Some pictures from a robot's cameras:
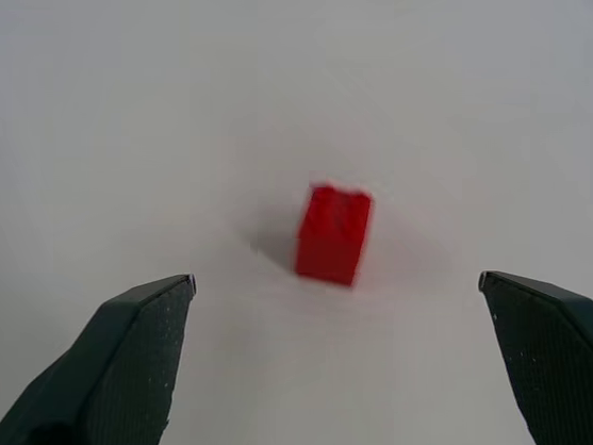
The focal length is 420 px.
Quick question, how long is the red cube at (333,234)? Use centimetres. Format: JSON {"value_cm": 4.4}
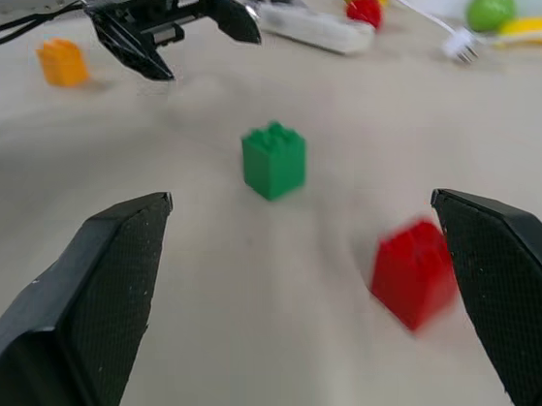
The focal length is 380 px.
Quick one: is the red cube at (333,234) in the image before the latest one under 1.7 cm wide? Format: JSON {"value": false}
